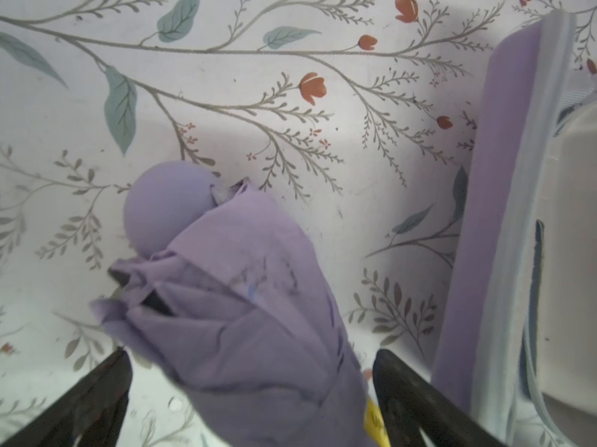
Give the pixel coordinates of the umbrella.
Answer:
[247, 309]

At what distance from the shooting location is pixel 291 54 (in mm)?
131

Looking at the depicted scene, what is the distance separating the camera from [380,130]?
143 millimetres

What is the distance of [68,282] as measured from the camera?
9.7 centimetres

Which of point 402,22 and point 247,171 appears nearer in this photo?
point 247,171

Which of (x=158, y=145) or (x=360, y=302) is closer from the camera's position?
(x=158, y=145)

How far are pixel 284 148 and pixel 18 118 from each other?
0.124 meters

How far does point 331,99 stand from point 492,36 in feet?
0.348

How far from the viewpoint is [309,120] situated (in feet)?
0.433

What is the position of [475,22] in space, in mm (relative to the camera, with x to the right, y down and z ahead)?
(99, -109, 162)

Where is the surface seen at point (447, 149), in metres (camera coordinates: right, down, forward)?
(0.080, -0.038, 0.153)

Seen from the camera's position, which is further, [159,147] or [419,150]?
[419,150]

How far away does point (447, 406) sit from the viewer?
0.234ft

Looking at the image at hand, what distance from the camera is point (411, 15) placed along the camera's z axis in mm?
151

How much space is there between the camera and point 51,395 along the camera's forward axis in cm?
9.4

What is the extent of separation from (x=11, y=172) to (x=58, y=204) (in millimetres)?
25

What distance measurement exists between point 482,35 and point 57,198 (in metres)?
0.241

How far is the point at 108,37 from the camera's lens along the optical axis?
0.349 feet
